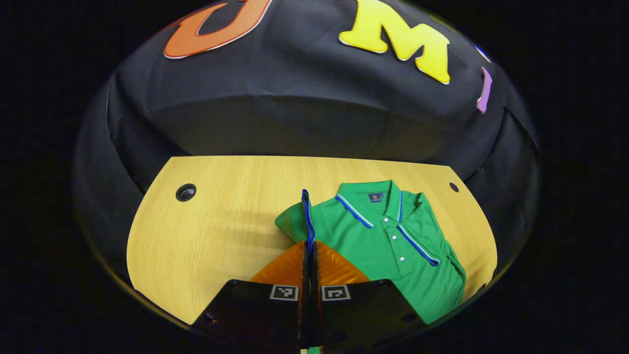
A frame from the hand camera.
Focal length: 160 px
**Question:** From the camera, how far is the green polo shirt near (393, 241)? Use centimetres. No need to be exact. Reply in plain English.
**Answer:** It's 24 cm away.

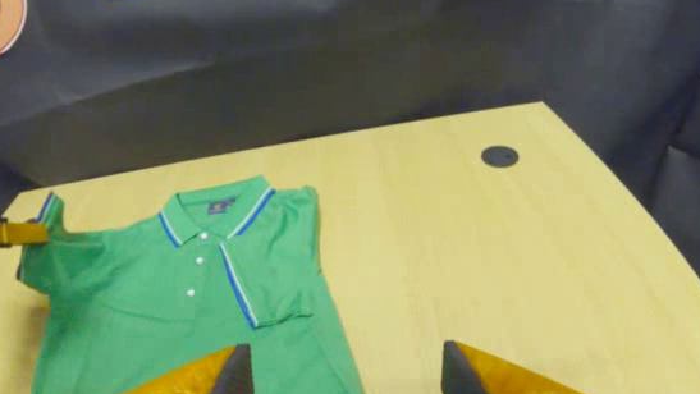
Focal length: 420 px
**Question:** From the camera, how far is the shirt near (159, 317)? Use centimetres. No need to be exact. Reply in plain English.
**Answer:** It's 42 cm away.

